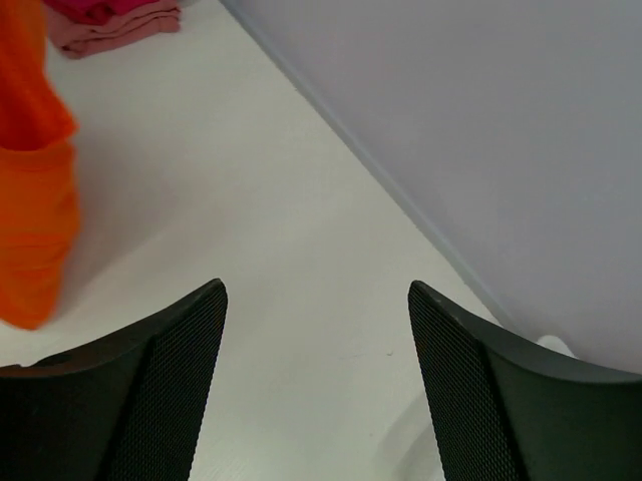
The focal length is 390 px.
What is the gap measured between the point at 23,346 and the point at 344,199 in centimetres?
47.5

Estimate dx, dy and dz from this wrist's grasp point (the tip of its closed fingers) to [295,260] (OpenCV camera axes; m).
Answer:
(-0.038, 0.012, 0.446)

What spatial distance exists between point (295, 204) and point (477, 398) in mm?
552

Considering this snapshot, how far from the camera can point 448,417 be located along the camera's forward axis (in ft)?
0.340

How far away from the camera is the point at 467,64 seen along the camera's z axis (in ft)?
1.609

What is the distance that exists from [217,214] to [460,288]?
16.94 inches

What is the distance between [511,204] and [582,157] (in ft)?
0.397

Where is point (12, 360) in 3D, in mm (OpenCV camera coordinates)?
(-350, 136, 439)

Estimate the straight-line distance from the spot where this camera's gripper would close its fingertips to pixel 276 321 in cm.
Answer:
42.3

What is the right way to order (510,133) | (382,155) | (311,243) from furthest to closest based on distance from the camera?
(382,155) > (311,243) > (510,133)

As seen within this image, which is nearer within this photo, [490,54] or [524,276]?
[490,54]

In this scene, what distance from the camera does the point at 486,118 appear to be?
51.6cm

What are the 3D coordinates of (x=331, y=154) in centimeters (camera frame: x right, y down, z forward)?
(1.5, -14.8, 67.9)

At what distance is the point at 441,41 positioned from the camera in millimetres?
495

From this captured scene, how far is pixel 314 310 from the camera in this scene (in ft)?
1.906

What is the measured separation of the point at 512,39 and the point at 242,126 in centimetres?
39.8

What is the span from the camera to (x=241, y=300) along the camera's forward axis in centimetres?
54.8

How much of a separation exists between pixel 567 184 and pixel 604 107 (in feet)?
0.348

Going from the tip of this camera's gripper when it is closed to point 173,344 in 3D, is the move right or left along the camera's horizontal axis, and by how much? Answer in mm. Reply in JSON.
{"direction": "left", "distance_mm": 34}

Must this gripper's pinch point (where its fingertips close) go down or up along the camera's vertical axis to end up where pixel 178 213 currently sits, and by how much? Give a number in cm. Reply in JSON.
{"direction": "up", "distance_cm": 5.5}

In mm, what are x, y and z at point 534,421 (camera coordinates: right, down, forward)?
(34, 29, 62)

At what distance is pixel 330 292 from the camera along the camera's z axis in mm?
599

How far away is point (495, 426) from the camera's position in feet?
0.250

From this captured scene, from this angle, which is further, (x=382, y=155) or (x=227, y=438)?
(x=382, y=155)

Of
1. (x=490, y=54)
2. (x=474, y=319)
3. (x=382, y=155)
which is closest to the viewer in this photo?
(x=474, y=319)

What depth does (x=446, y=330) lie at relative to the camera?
4.13 inches

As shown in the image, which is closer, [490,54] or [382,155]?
[490,54]
